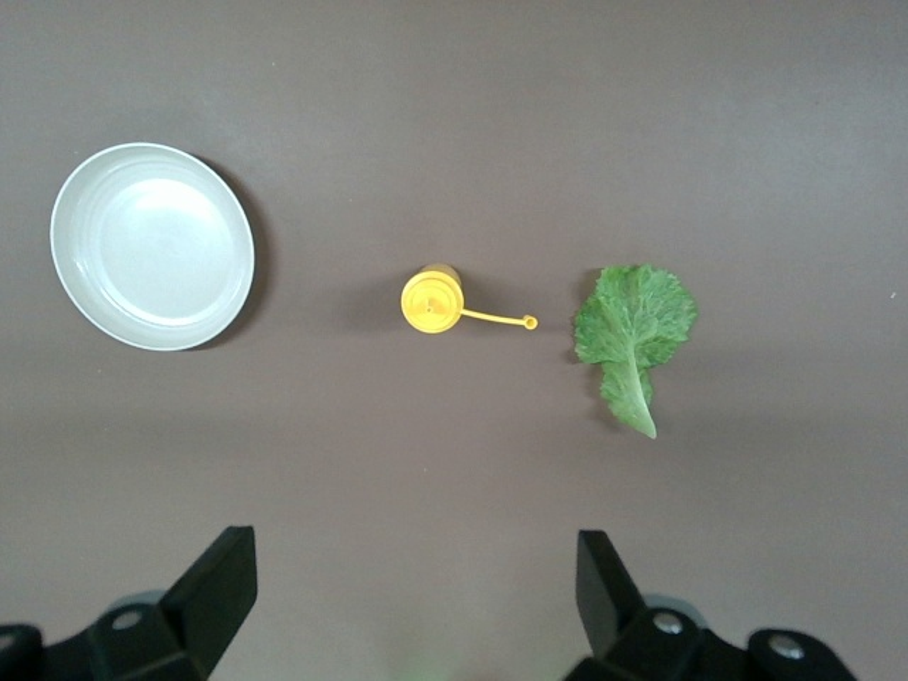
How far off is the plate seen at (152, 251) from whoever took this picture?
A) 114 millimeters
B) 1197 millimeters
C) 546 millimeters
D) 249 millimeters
C
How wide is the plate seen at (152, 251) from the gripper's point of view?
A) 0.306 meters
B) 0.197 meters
B
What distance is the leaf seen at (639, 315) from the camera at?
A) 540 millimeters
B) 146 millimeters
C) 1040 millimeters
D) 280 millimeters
A
